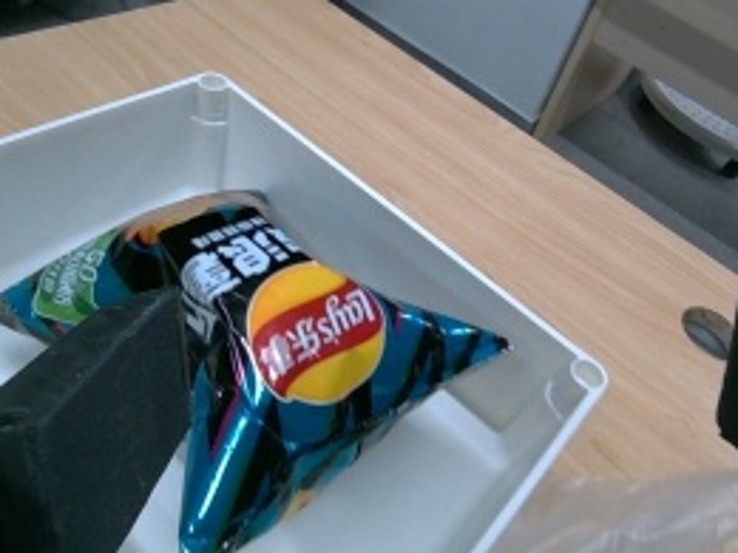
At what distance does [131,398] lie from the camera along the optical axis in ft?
0.26

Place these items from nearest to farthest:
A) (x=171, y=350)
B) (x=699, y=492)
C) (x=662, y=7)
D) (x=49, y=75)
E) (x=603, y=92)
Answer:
1. (x=171, y=350)
2. (x=699, y=492)
3. (x=49, y=75)
4. (x=662, y=7)
5. (x=603, y=92)

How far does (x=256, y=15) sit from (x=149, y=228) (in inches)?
15.82

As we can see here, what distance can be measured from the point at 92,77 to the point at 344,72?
0.21 metres

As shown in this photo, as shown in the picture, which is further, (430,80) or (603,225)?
(430,80)

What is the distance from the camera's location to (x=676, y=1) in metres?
1.22

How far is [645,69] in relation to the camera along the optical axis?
4.348 ft

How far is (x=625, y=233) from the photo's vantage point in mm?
494

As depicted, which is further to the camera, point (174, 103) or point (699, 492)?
point (174, 103)

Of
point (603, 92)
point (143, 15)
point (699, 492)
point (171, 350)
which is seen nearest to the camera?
point (171, 350)

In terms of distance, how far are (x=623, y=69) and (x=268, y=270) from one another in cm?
182.7

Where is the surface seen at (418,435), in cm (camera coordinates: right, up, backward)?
(2.8, -8.7, -33.5)

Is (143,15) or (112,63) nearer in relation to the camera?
(112,63)

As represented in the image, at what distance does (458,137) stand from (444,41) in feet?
3.82

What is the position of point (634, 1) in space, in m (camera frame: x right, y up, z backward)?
(0.563, 0.583, -1.272)

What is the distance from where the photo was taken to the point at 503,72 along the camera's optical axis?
4.981ft

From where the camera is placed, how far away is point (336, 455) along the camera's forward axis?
9.56 inches

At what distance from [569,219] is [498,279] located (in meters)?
0.11

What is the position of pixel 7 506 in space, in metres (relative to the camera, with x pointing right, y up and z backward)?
(-0.036, -0.023, -0.062)

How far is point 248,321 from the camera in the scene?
0.749 ft

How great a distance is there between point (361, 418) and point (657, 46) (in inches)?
52.47

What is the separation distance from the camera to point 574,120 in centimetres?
171.5

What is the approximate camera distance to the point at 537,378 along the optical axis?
31.3 cm
